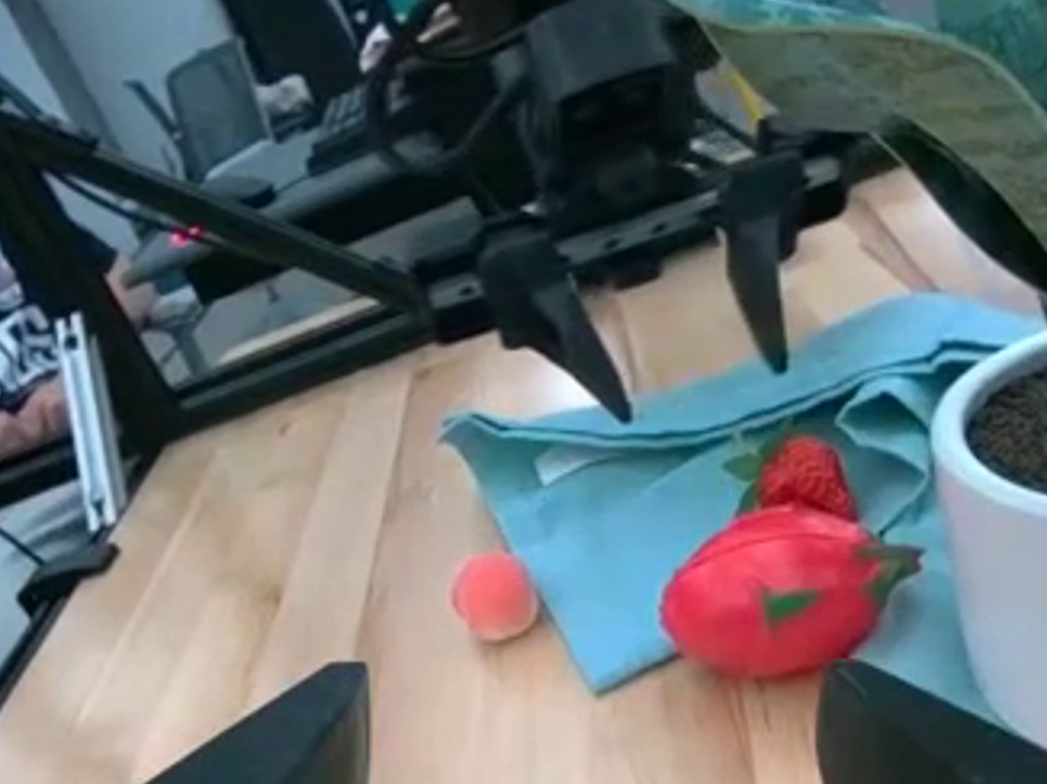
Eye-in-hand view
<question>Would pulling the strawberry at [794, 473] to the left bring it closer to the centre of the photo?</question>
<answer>Yes.</answer>
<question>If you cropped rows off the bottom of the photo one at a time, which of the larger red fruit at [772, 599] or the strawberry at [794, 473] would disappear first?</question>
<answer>The larger red fruit.</answer>
